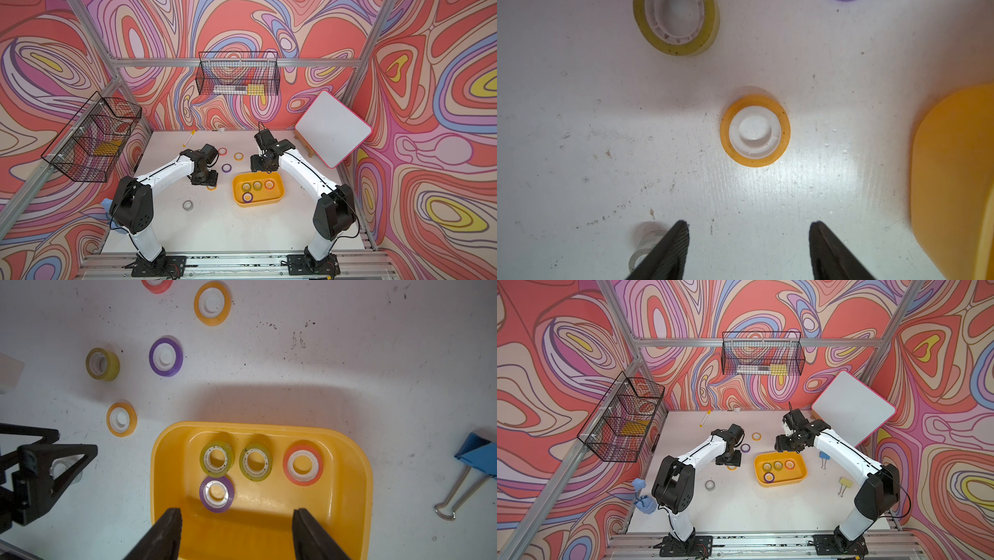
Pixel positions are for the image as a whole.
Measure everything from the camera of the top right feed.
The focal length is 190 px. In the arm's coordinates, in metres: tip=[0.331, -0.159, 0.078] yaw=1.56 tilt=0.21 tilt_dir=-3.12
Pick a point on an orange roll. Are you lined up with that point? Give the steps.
Orange roll: pixel (755, 131)
Where the gripper would land: (747, 167)
Error right in the picture ≈ 0.007 m
Error up in the picture ≈ 0.029 m
Picture right, in the arm's axes = (cos(yaw), sin(yaw)) = (cos(1.56), sin(1.56)) = (0.011, 1.000)
Picture up, in the arm's axes = (-sin(yaw), cos(yaw)) = (-1.000, 0.011)
Move = error right × picture right + error up × picture up = 0.007 × (0.011, 1.000) + 0.029 × (-1.000, 0.011) = (-0.029, 0.007) m
Goal = tip + move = (0.331, -0.159) + (-0.029, 0.007) = (0.302, -0.152) m
Length of the move = √((-0.029)² + 0.007²) = 0.030 m
Lined up (within 0.02 m)? 0.030 ≥ 0.02, so no
